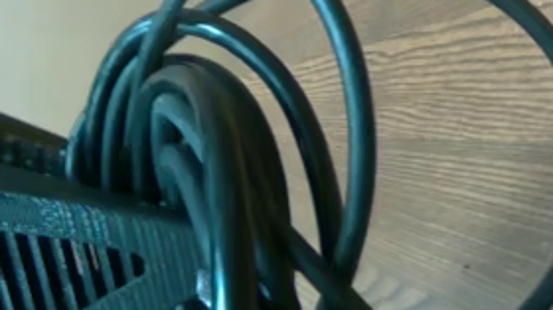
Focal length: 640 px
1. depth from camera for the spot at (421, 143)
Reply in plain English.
Its depth is about 0.399 metres.
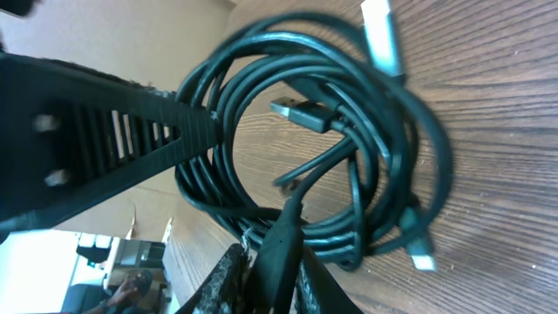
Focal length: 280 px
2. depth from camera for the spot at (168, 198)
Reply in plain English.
Its depth is about 0.846 metres.
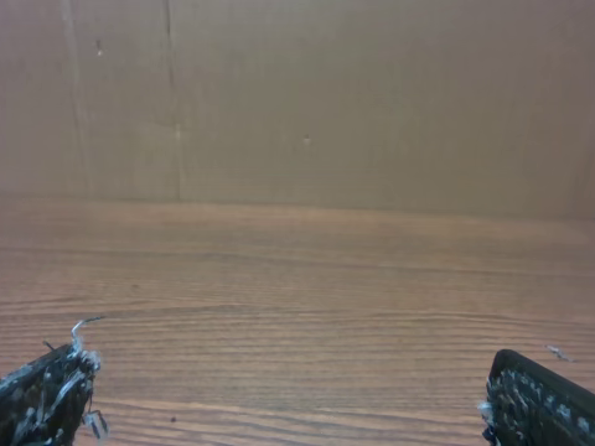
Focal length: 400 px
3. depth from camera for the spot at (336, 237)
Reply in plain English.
Its depth is about 0.535 metres.
